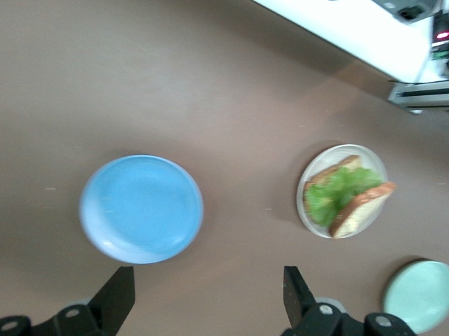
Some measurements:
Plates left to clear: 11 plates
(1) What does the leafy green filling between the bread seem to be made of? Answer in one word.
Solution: Lettuce
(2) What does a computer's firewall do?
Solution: A firewall filters network traffic to block unwanted connections.
(3) In the left-right direction, how far is the blue plate near (141, 208) from the fingers (centimeters)? Digits only. Use signs: + is right.
Solution: -14.2
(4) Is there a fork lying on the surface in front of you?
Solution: No, there isn't.
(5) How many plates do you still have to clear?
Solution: I still have 11 plates left to clear.
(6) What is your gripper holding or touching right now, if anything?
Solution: My gripper is open and isn't holding or touching anything.
